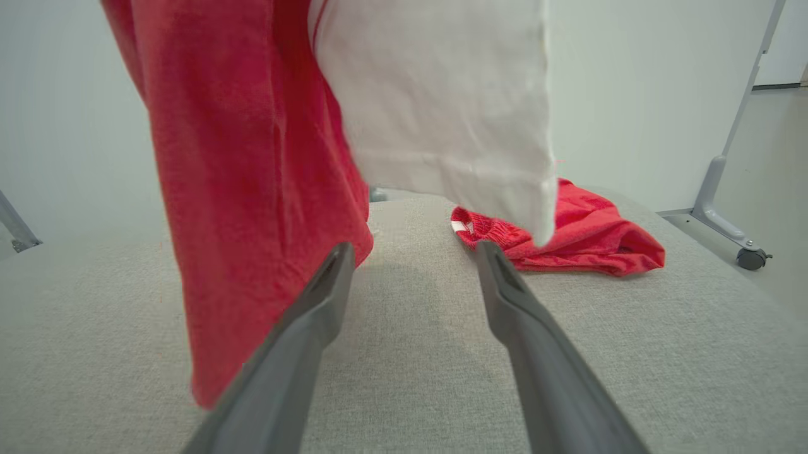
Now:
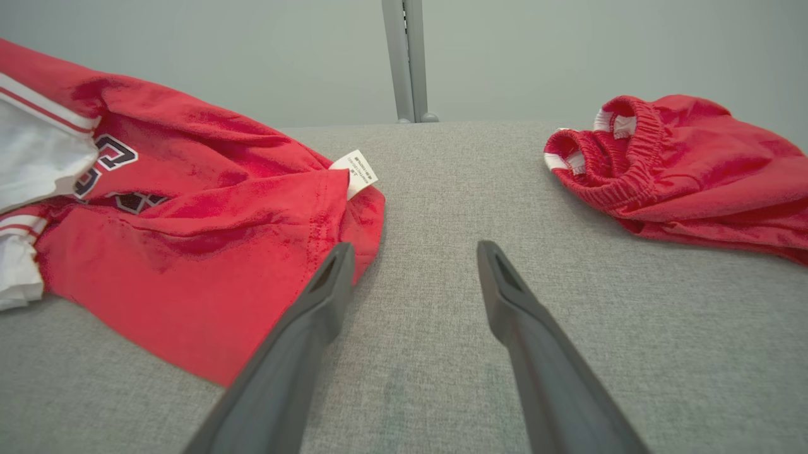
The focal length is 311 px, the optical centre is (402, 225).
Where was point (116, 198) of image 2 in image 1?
hidden
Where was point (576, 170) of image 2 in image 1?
[471, 231]
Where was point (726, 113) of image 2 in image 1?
[569, 183]
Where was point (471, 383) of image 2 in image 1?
[403, 371]
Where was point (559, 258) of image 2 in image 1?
[459, 289]
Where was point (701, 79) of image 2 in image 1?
[582, 151]
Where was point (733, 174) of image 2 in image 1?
[561, 224]
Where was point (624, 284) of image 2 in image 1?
hidden
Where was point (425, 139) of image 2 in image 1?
[370, 216]
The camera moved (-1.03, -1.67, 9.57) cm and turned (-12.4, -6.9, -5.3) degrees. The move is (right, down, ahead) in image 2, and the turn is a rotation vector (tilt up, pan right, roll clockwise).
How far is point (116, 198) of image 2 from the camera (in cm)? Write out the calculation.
Same point in image 1: hidden, so can't triangulate
Depth by eye: about 21.3 cm
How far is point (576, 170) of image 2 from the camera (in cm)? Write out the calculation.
Same point in image 1: (471, 231)
Lens distortion: small
With the camera's turn undone = (471, 231) rotated by (12.4, 6.9, 5.3) degrees = (516, 170)
Parallax in x = 516 - 576 = -60 px
Pixels from centre = 516 - 402 = 114 px
Depth = (focal length * move right - pixels from centre * move ahead) / parallax = (311 * (-1.03) - 114 * 9.57) / (-60) = (-320.33 - 1090.98) / (-60) = -1411.31 / (-60) = 23.5 cm
